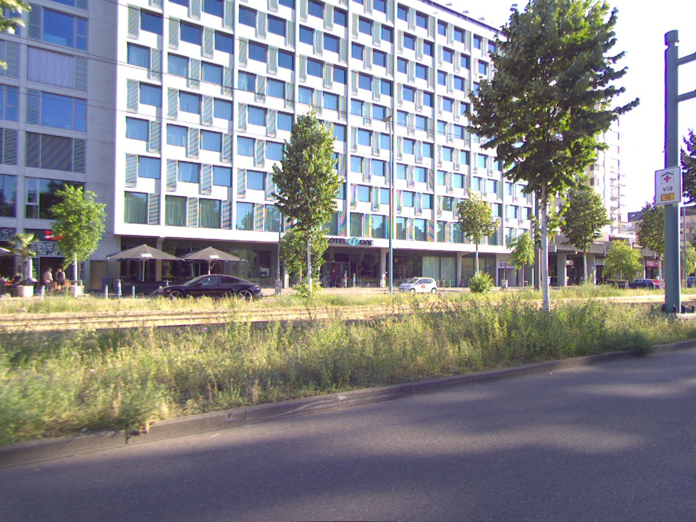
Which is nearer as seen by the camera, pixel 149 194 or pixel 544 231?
pixel 544 231

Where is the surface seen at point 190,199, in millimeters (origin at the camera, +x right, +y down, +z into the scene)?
(-13164, -4971, 35793)

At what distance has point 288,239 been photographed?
1239 inches

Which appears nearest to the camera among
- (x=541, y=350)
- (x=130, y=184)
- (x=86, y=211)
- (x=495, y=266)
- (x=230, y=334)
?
(x=541, y=350)

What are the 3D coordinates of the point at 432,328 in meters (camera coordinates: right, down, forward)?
(1.62, 1.24, 8.21)

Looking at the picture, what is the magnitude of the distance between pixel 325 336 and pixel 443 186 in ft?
151

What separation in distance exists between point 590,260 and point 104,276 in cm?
5890

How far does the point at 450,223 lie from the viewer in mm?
50403

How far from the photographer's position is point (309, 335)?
7.27 meters

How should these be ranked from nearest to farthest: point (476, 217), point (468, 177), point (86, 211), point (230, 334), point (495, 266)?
1. point (230, 334)
2. point (476, 217)
3. point (86, 211)
4. point (468, 177)
5. point (495, 266)

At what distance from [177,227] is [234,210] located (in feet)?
16.3

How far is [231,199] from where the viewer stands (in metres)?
37.3

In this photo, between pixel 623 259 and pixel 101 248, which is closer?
pixel 101 248

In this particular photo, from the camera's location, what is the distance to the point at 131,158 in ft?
110

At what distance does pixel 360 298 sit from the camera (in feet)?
56.9

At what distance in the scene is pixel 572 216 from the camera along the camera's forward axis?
28029 mm

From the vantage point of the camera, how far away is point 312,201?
56.4 ft

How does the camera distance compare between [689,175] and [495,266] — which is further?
[495,266]

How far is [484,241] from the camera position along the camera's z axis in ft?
174

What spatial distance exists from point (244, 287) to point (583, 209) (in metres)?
22.6

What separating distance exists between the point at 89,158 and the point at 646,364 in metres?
37.9

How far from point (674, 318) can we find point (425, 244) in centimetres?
3909

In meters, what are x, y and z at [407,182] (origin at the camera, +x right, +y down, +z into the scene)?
(6.60, -8.25, 47.17)
